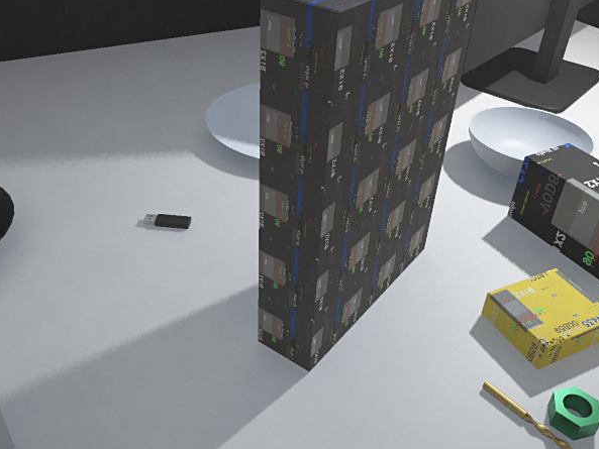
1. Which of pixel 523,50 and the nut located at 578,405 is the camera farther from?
Pixel 523,50
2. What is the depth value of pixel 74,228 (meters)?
0.609 m
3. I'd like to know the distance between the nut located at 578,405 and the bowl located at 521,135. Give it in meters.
0.428 m
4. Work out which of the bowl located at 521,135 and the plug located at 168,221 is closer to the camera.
The plug
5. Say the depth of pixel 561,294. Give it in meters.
0.521 m
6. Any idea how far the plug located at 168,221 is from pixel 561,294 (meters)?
0.377 m
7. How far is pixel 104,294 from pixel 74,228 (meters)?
0.108 m
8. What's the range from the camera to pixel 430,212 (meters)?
0.576 m
